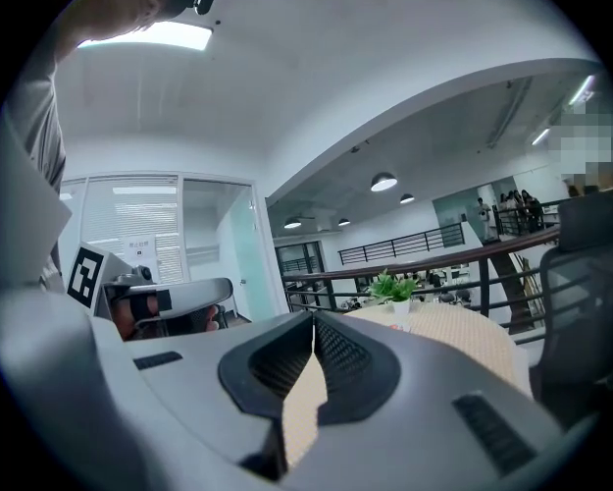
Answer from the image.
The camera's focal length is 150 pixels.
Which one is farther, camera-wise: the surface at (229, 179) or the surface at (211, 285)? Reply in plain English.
Between the surface at (229, 179) and the surface at (211, 285), the greater distance from the camera belongs to the surface at (229, 179).
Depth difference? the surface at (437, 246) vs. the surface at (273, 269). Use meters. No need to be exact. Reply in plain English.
Along the depth axis, the surface at (437, 246) lies beyond the surface at (273, 269) by 2.9 m.
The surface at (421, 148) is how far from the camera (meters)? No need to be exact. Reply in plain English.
The distance from the camera to the surface at (421, 148) is 3.1 m.
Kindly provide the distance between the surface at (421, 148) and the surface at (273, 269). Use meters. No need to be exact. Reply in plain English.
The surface at (421, 148) and the surface at (273, 269) are 5.0 m apart.
